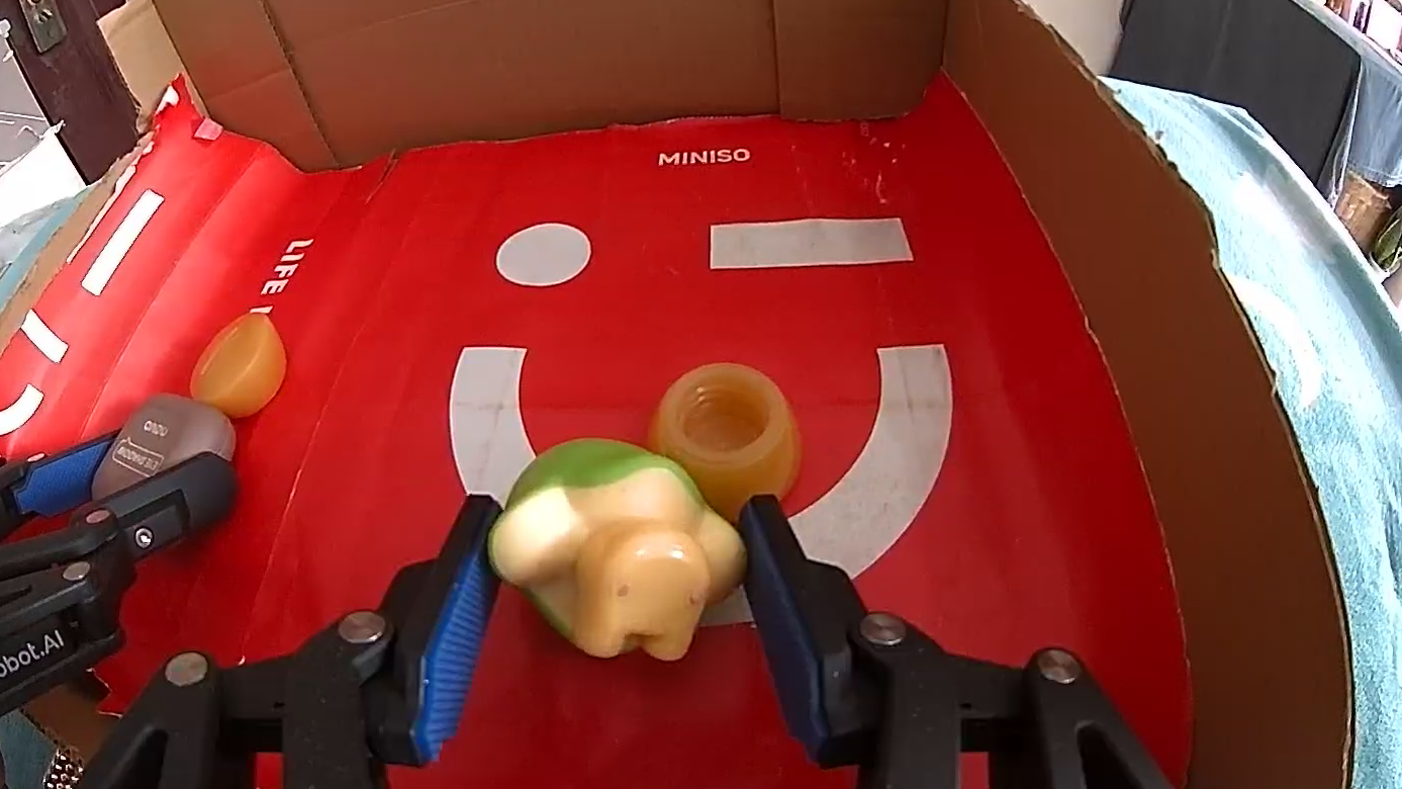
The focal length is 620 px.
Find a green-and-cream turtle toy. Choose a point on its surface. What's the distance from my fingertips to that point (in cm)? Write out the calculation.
Where the fingertips would meet: pixel (624, 525), depth ≈ 12.9 cm
Green-and-cream turtle toy: pixel (609, 535), depth ≈ 9.5 cm
Ahead = object depth - fingertip depth = 9.5 - 12.9 = -3.4 cm
Right of the fingertips ≈ -0.3 cm
Down from the fingertips ≈ -0.8 cm
Straight-line distance = √(ahead² + right² + down²) = √((-3.4)² + (-0.3)² + (-0.8)²) = 3.5 cm
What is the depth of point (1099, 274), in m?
0.112
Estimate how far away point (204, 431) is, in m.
0.157
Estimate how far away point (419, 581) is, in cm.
8.8
